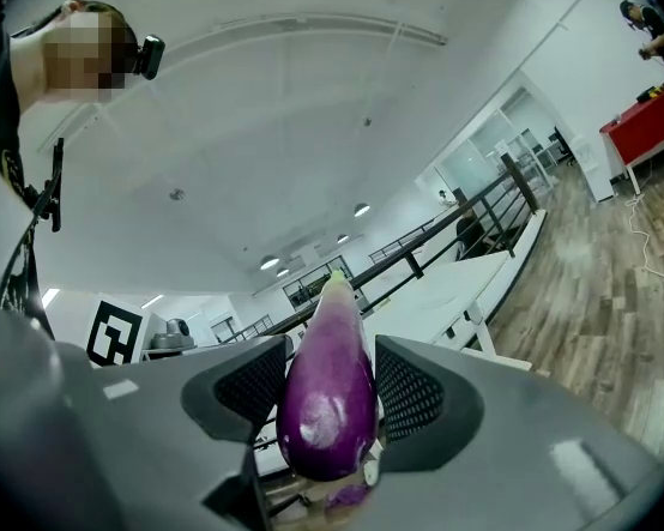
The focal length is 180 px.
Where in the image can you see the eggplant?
[330,370]

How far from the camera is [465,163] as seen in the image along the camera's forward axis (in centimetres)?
408.8

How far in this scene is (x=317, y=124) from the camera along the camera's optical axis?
8.458ft

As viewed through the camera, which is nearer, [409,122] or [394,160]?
[409,122]

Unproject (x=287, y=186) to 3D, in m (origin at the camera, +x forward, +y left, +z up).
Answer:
(3.637, 0.983, 1.708)

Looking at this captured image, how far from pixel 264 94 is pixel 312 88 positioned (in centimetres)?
71.9

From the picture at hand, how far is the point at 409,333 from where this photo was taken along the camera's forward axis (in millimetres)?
658

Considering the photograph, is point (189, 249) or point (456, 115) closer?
point (456, 115)

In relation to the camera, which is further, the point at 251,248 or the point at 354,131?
the point at 251,248

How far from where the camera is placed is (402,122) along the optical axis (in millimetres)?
3245

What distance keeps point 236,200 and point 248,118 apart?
165.7 centimetres

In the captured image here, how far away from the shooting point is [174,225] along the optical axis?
271.5 cm

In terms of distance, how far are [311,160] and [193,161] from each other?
216.5cm

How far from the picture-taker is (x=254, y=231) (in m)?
4.46

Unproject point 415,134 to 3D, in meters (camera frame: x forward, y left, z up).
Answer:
(3.228, -1.874, 2.893)

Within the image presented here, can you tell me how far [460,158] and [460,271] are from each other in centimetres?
550.6

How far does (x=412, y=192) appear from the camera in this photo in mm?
4830

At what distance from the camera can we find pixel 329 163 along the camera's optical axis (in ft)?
12.04
